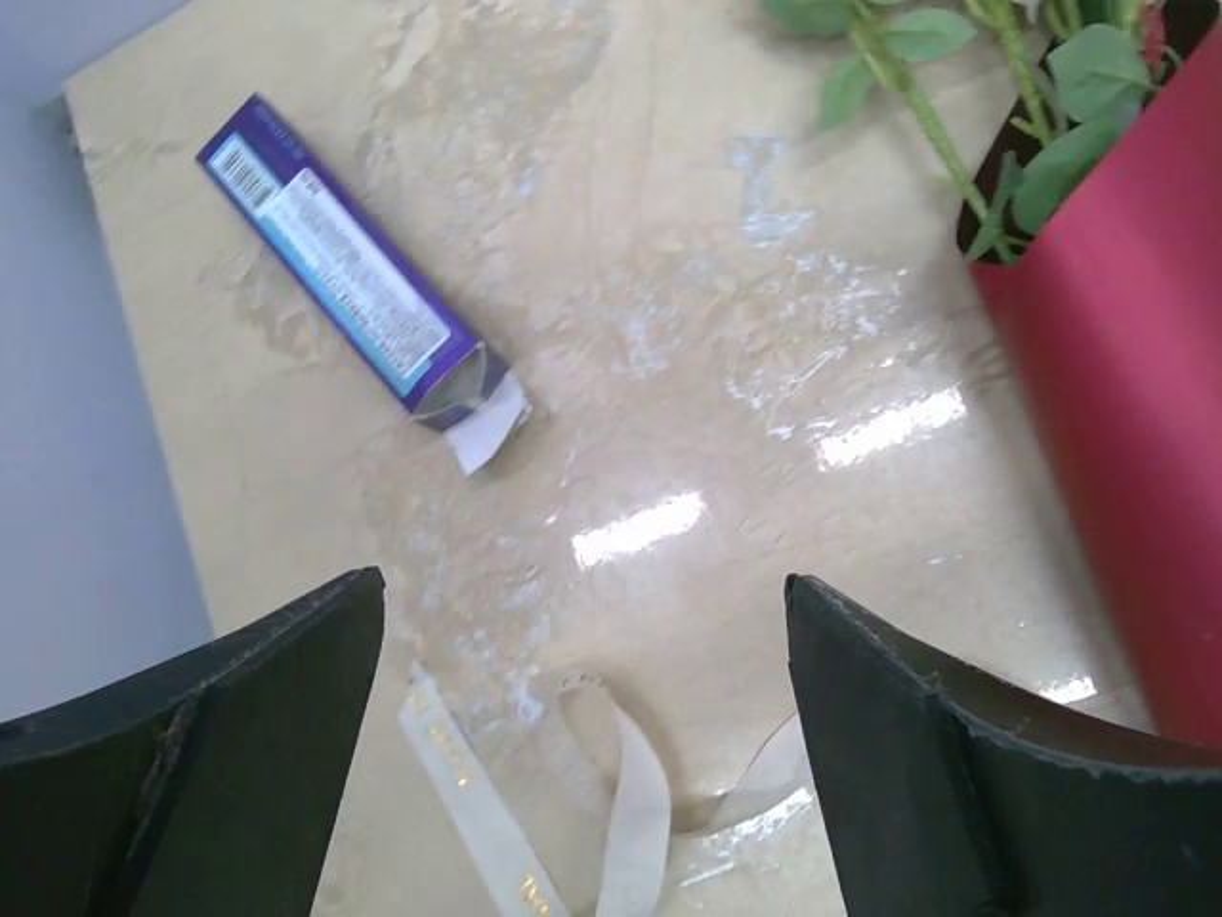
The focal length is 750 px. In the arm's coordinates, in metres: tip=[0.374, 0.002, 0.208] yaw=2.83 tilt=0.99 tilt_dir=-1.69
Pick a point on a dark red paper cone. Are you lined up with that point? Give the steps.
Dark red paper cone: at (1110, 306)
Spot straight below the gripper: (716, 570)
Gap right in the image ≈ 0.137 m
Gap up in the image ≈ 0.085 m
Image right, in the arm's axes = (cos(yaw), sin(yaw)) = (cos(2.83), sin(2.83)) = (-0.952, 0.307)
Image up, in the arm's axes = (-sin(yaw), cos(yaw)) = (-0.307, -0.952)
Move = gap right × image right + gap up × image up = 0.137 × (-0.952, 0.307) + 0.085 × (-0.307, -0.952) = (-0.157, -0.039) m
New position = tip + move = (0.374, 0.002) + (-0.157, -0.039) = (0.217, -0.037) m
Length of the move = √((-0.157)² + (-0.039)²) = 0.162 m
Lined up (within 0.02 m)? 0.162 ≥ 0.02, so no
